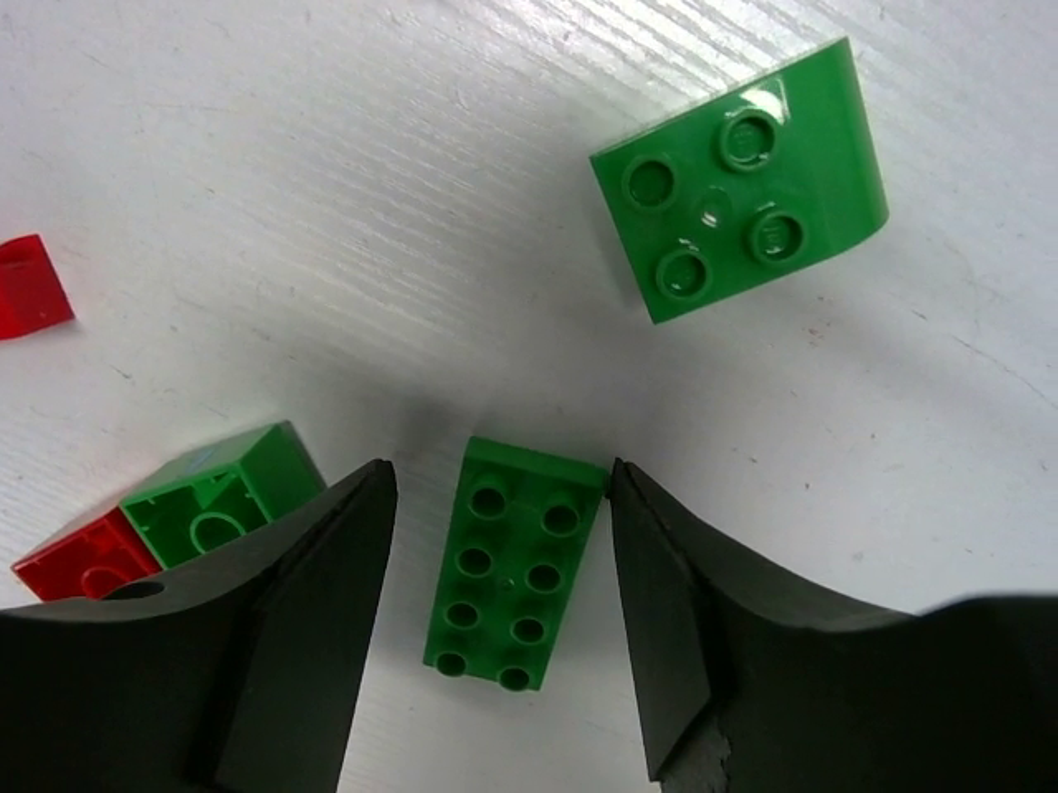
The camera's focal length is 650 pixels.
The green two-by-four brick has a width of 3.1 cm.
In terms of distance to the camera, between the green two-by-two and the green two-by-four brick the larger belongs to the green two-by-four brick.
